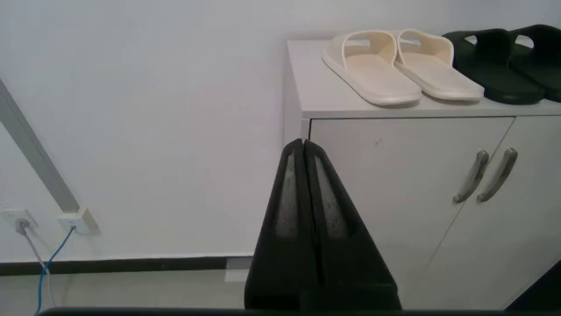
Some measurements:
Input: What is the direct line distance between the surface at (x=237, y=267) and the surface at (x=278, y=88)?
A) 0.354 m B) 0.090 m C) 0.178 m D) 0.705 m
Output: D
Input: The surface at (x=209, y=31) to the surface at (x=309, y=54), how far?
A) 0.118 m B) 0.222 m C) 0.063 m D) 0.418 m
Output: B
Input: What distance separates the surface at (x=93, y=280) from the surface at (x=31, y=159)?
A) 0.523 m B) 1.138 m C) 5.389 m D) 2.477 m
Output: A
Input: i need the depth for the surface at (x=209, y=31)
A) 1.674 m B) 0.582 m C) 0.987 m
Output: B
Input: What's the difference between how far the surface at (x=278, y=88) is and how far the surface at (x=309, y=54) is from the camera?
A) 0.142 m B) 0.053 m C) 0.087 m D) 0.233 m
Output: A
Input: Depth reading at the surface at (x=237, y=267)?
A) 1.058 m B) 2.267 m C) 0.231 m D) 0.494 m
Output: A
Input: Report the depth value at the surface at (x=196, y=216).
A) 0.608 m B) 0.898 m
Output: B
